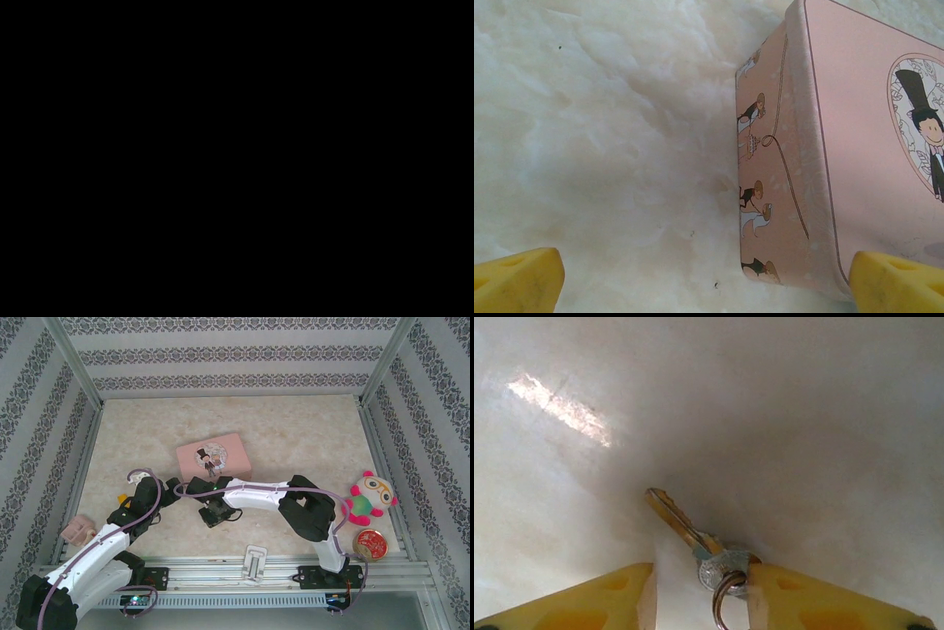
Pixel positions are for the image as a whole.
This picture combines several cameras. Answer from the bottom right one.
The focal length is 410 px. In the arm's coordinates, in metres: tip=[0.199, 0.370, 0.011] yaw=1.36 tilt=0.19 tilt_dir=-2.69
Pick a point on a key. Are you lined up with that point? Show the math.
Key: pixel (698, 541)
Going straight down, the gripper lands at: (704, 583)
Gap right in the picture: about -0.001 m
Gap up in the picture: about 0.011 m
Picture right, in the arm's axes = (cos(yaw), sin(yaw)) = (cos(1.36), sin(1.36)) = (0.209, 0.978)
Picture up, in the arm's axes = (-sin(yaw), cos(yaw)) = (-0.978, 0.209)
Move = gap right * picture right + gap up * picture up = -0.001 * (0.209, 0.978) + 0.011 * (-0.978, 0.209) = (-0.011, 0.001) m
New position = tip + move = (0.199, 0.370) + (-0.011, 0.001) = (0.188, 0.371) m
Distance to move = sqrt((-0.011)^2 + 0.001^2) = 0.011 m
Lined up (within 0.02 m)? 0.011 < 0.02, so yes
